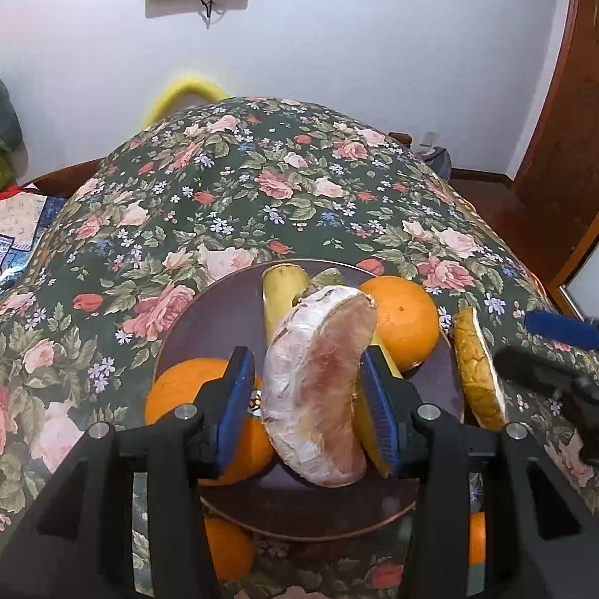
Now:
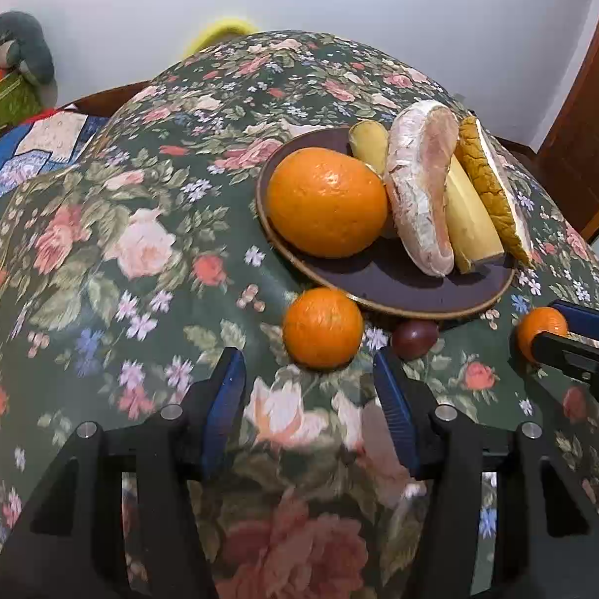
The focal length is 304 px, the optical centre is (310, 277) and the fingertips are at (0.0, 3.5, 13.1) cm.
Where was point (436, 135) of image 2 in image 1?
[331, 353]
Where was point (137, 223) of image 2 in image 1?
[52, 419]
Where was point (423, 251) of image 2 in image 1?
[317, 481]
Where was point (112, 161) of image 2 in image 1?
[31, 323]
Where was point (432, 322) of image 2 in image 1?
[334, 539]
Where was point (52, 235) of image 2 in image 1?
out of view
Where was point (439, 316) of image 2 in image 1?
[342, 536]
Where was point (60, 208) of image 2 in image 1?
out of view
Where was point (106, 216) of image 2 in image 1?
[26, 408]
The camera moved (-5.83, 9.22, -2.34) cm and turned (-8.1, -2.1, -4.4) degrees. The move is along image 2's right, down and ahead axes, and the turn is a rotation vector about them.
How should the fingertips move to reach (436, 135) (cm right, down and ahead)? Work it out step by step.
In image 1: (331, 353)
Lens distortion: too large to triangulate
Depth ~ 14.3 cm
Right of the camera ~ 6.9 cm
Down from the camera ~ -7.8 cm
Offset = (right, down, depth) - fingertips = (6.9, -7.8, 14.3) - (0.0, 3.5, 13.1) = (6.9, -11.3, 1.2) cm
Between the fingers? no
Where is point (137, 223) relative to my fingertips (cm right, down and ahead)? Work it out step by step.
In image 1: (52, 419)
Lens distortion: too large to triangulate
Depth ~ 16.3 cm
Right of the camera ~ -10.6 cm
Down from the camera ~ -3.3 cm
Offset = (right, down, depth) - fingertips = (-10.6, -3.3, 16.3) - (0.0, 3.5, 13.1) = (-10.6, -6.8, 3.2) cm
Between the fingers? no
